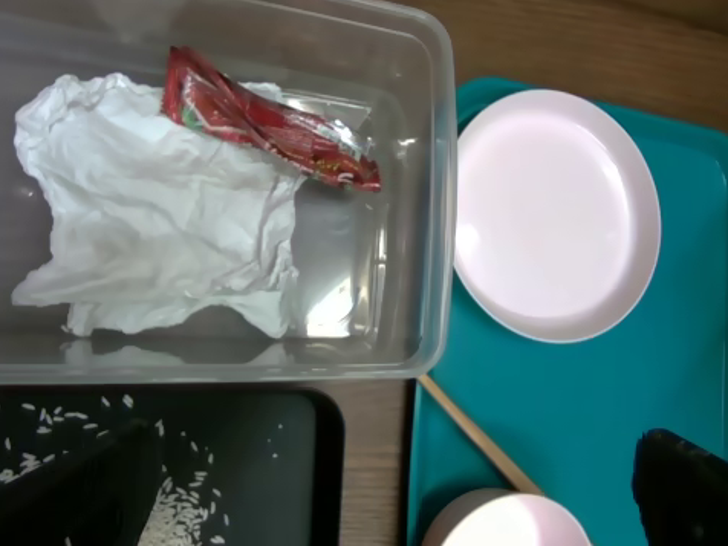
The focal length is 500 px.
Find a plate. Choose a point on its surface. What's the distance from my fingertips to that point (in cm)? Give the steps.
Where the fingertips would meet: at (393, 448), depth ≈ 9.5 cm
Plate: at (555, 214), depth ≈ 38.3 cm
Forward = object depth − fingertip depth = 38.3 − 9.5 = 28.8 cm
Right of the fingertips ≈ 12.2 cm
Down from the fingertips ≈ -7.8 cm
Distance = √(forward² + right² + down²) = √(28.8² + 12.2² + (-7.8)²) = 32.2 cm
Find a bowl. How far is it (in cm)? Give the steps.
Location: (511, 522)
Edges: (436, 516), (572, 516)
Size in the image = 572 − 436 = 136 px
Physical size ≈ 8.8 cm
Distance from the camera = focal length × physical size ÷ size in the image = 500 × 8.8 ÷ 136 = 32.4 cm
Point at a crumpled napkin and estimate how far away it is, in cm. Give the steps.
Location: (153, 210)
Edges: (49, 204), (293, 206)
Size in the image = √((293 − 49)² + (206 − 204)²) = 244 px
Physical size ≈ 13.2 cm
Distance from the camera = focal length × physical size ÷ size in the image = 500 × 13.2 ÷ 244 = 27.0 cm
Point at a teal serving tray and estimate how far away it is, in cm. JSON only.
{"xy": [704, 302], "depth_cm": 42.6}
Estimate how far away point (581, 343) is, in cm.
38.5
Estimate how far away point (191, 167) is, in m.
0.28
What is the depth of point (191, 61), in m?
0.27
